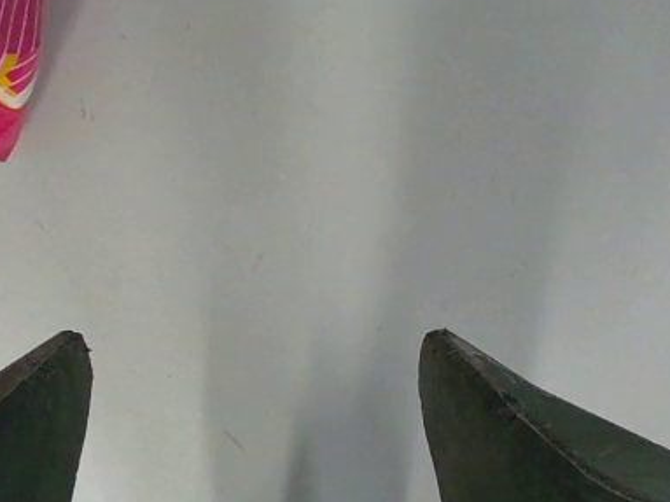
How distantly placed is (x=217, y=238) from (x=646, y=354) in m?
0.18

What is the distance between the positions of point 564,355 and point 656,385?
37mm

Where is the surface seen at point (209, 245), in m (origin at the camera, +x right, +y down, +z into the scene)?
(-0.058, -0.002, 0.338)

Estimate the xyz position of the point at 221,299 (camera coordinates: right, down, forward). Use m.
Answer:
(-0.053, 0.023, 0.344)

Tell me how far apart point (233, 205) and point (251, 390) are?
0.09 m

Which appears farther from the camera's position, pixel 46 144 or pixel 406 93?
pixel 46 144

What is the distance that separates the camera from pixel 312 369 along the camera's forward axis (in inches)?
13.52

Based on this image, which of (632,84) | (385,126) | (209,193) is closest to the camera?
(632,84)

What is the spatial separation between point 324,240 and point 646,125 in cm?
13.1

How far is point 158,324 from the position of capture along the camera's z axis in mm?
354

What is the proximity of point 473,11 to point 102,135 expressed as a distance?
0.551 ft

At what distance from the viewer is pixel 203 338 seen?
351 millimetres

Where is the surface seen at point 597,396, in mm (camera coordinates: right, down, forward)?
(106, 59, 320)

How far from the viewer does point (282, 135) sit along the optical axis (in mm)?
318

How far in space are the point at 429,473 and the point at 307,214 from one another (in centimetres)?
12.9

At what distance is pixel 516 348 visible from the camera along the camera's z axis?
0.32 metres

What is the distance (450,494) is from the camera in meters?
0.13

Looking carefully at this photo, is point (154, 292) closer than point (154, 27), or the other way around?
point (154, 27)

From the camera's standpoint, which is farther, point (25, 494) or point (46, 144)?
point (46, 144)

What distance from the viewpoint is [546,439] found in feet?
0.30

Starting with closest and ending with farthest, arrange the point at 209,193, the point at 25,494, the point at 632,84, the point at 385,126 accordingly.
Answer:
the point at 25,494
the point at 632,84
the point at 385,126
the point at 209,193

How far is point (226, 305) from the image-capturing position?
34.4cm

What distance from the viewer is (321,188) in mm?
321
